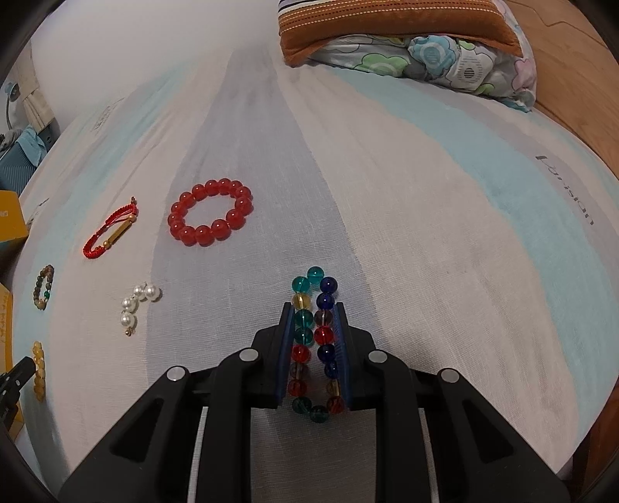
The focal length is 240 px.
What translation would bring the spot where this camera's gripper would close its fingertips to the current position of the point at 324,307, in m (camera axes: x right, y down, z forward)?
(0.003, -0.008, -0.006)

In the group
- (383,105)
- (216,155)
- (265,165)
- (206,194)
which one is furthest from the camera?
(383,105)

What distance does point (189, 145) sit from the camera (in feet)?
0.873

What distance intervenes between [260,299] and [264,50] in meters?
0.921

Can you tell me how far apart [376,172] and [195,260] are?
0.167 meters

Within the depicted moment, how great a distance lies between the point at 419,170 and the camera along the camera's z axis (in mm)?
204

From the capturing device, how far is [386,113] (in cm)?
29.2

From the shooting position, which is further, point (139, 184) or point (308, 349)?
point (139, 184)

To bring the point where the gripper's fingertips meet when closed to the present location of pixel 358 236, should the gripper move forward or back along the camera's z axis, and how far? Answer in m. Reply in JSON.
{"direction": "forward", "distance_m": 0.031}

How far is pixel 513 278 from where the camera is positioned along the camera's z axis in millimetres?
133

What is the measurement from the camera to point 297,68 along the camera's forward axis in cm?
51.6

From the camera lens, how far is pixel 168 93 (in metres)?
0.501

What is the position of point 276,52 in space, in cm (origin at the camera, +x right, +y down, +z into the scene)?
(-14.0, -70.2, 60.8)

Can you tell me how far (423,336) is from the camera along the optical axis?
120 millimetres

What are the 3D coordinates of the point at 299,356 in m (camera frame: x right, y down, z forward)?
(-0.009, 0.054, 0.114)

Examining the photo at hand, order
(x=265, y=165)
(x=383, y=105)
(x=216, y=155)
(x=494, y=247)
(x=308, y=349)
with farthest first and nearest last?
(x=383, y=105)
(x=216, y=155)
(x=265, y=165)
(x=494, y=247)
(x=308, y=349)

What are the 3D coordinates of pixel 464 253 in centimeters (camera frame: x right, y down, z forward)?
(10.7, 0.1, 14.8)

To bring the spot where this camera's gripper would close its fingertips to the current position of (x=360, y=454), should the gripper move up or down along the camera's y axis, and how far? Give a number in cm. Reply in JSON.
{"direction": "down", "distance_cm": 6.5}

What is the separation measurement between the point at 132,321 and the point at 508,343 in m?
0.252

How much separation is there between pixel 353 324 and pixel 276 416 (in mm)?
66

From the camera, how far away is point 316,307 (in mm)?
131

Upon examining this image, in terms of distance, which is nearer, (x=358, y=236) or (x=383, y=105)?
(x=358, y=236)

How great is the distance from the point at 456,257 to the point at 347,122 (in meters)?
0.217

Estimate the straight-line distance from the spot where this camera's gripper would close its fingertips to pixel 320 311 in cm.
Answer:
0.9

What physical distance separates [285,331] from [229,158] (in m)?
0.206

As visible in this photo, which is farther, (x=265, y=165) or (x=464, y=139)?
(x=464, y=139)

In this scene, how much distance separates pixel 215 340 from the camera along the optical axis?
0.400 feet
